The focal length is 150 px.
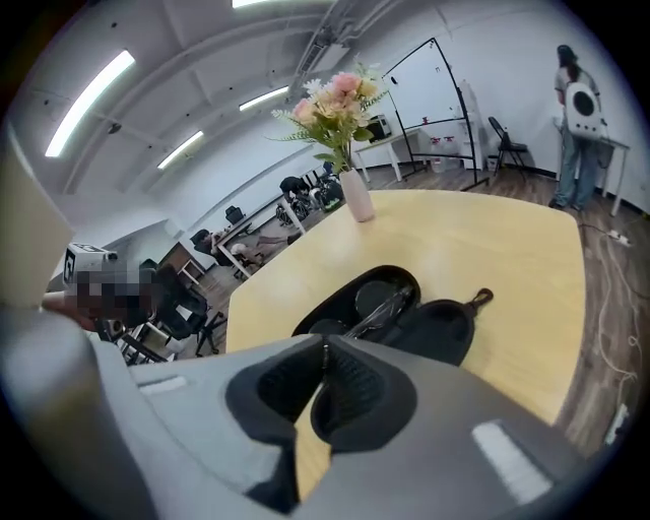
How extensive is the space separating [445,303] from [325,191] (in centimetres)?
324.6

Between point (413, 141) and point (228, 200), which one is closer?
point (413, 141)

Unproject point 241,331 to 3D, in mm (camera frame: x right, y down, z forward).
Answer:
(-193, 166, 304)

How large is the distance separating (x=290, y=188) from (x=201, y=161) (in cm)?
300.7

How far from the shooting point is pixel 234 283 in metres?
2.622

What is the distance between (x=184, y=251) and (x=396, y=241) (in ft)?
19.580

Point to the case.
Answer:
(432, 330)

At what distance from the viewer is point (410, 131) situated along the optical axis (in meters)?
2.420

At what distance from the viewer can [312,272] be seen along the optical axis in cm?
34.0

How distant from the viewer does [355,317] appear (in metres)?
0.181

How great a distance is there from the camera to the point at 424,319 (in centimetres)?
14.1

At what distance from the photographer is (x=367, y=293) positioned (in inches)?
7.26

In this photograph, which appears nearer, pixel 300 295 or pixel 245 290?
pixel 300 295

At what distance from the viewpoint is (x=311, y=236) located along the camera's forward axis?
489 mm

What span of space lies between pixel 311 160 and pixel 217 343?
5.620 metres

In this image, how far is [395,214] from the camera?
34.4 cm

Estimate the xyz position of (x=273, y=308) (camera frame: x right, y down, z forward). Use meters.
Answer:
(-0.112, 0.106, 0.311)

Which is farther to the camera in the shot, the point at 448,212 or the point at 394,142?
the point at 394,142
